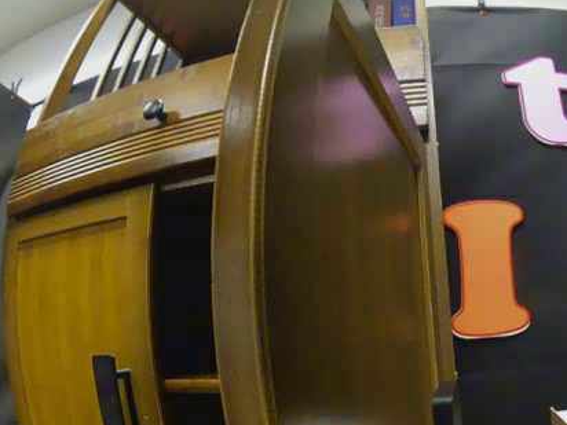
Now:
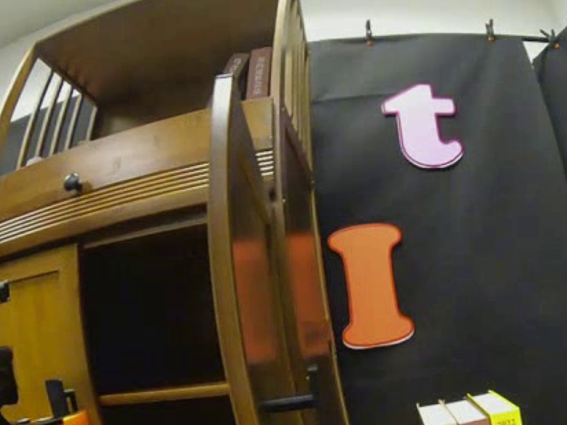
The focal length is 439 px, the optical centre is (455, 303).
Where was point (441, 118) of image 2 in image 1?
[565, 94]
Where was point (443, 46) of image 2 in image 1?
[560, 21]
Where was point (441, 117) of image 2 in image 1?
[564, 93]
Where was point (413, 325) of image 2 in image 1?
[530, 316]
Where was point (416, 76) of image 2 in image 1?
[536, 49]
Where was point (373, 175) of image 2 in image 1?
[493, 148]
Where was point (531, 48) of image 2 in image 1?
out of view
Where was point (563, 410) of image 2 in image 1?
out of view
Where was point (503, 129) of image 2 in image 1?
out of view
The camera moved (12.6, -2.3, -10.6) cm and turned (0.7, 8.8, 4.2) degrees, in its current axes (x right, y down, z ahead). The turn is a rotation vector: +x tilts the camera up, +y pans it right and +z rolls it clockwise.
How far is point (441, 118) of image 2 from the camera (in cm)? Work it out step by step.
Match in image 1: (565, 94)
Lens distortion: too large to triangulate
Depth: about 115.4 cm
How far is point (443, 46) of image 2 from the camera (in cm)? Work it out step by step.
Match in image 1: (560, 21)
Lens distortion: too large to triangulate
Depth: about 119.3 cm
